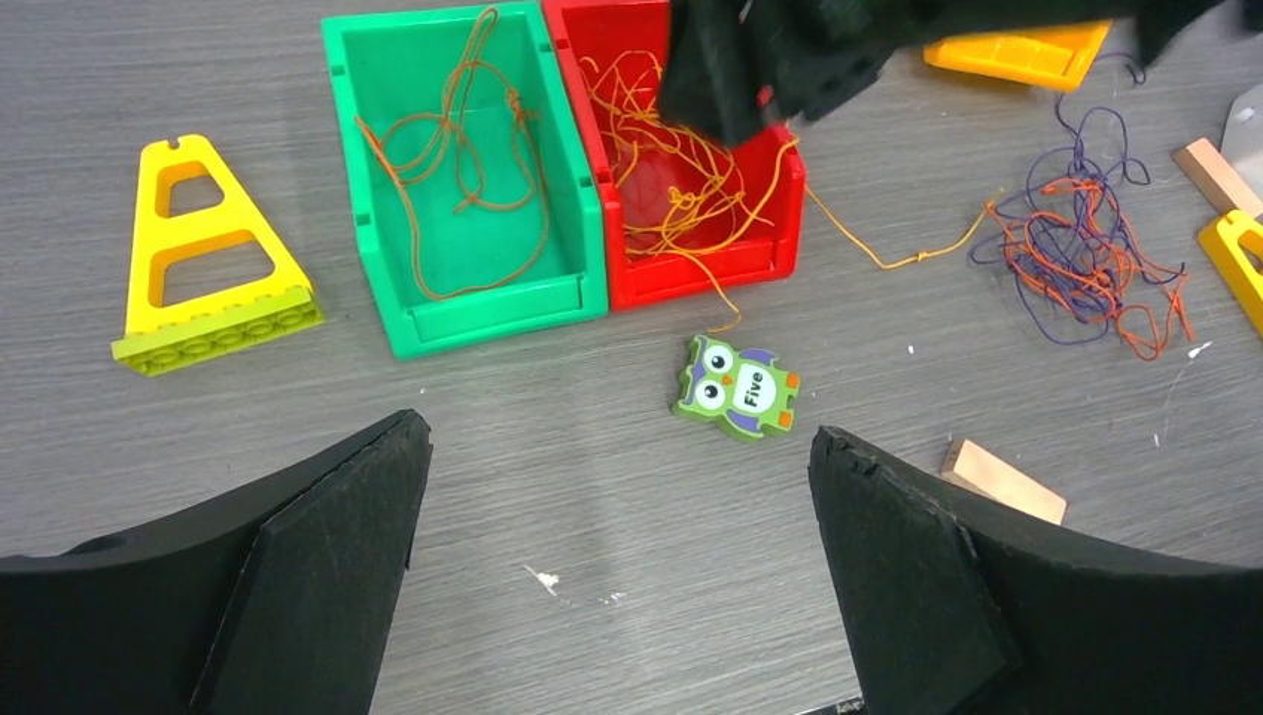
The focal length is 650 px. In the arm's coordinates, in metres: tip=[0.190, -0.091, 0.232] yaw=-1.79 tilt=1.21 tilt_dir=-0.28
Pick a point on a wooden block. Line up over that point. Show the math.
Wooden block: at (976, 469)
Where the gripper would land: (560, 524)
Error right in the picture ≈ 0.254 m
Error up in the picture ≈ 0.033 m
Picture right, in the arm's axes = (cos(yaw), sin(yaw)) = (cos(-1.79), sin(-1.79)) = (-0.217, -0.976)
Picture up, in the arm's axes = (-sin(yaw), cos(yaw)) = (0.976, -0.217)
Move = error right × picture right + error up × picture up = 0.254 × (-0.217, -0.976) + 0.033 × (0.976, -0.217) = (-0.023, -0.255) m
Target = tip + move = (0.190, -0.091) + (-0.023, -0.255) = (0.167, -0.346) m
Length of the move = √((-0.023)² + (-0.255)²) = 0.256 m
Already lined up (within 0.02 m)? 0.256 ≥ 0.02, so no
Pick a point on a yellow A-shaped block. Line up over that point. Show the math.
Yellow A-shaped block: at (182, 334)
Where the gripper would land: (560, 524)
Error right in the picture ≈ -0.198 m
Error up in the picture ≈ 0.089 m
Picture right, in the arm's axes = (cos(yaw), sin(yaw)) = (cos(-1.79), sin(-1.79)) = (-0.217, -0.976)
Picture up, in the arm's axes = (-sin(yaw), cos(yaw)) = (0.976, -0.217)
Move = error right × picture right + error up × picture up = -0.198 × (-0.217, -0.976) + 0.089 × (0.976, -0.217) = (0.130, 0.174) m
Target = tip + move = (0.190, -0.091) + (0.130, 0.174) = (0.320, 0.083) m
Length of the move = √(0.130² + 0.174²) = 0.217 m
Already lined up (within 0.02 m)? 0.217 ≥ 0.02, so no
